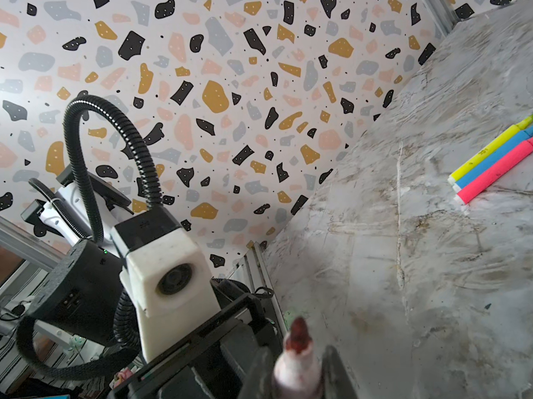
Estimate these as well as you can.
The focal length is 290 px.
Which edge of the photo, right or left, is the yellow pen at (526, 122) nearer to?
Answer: Right.
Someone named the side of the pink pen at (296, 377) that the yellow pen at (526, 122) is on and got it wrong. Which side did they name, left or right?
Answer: Left.
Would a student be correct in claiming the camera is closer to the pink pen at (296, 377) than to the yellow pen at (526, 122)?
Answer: Yes.
